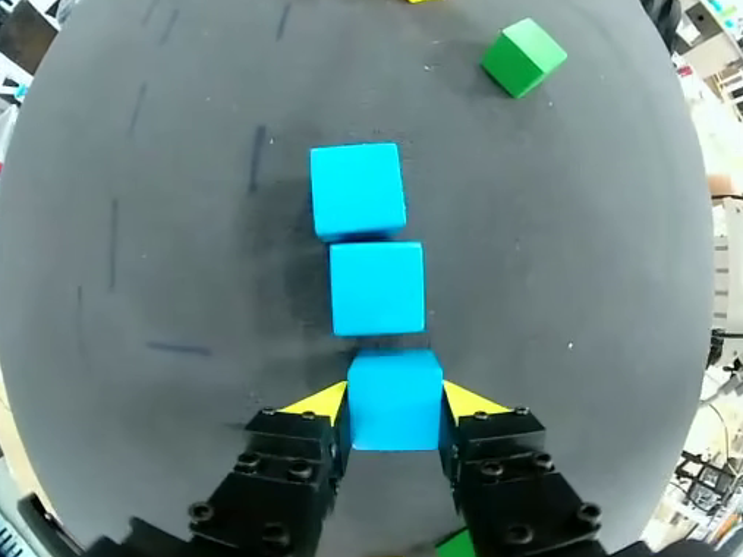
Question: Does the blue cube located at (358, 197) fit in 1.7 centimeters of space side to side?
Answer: no

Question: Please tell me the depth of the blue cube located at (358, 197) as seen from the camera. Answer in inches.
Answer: Estimated at 3.9 inches.

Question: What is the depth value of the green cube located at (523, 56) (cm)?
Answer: Roughly 11.2 centimeters from the viewpoint.

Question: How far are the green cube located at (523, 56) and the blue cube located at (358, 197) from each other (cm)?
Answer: The distance is about 10.8 centimeters.

